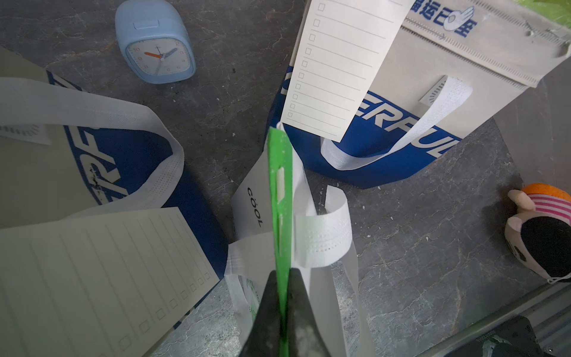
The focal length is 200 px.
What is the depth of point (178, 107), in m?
0.35
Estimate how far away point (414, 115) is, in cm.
20.0
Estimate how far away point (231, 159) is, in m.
0.34
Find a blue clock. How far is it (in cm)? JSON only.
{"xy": [156, 40], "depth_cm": 28.1}
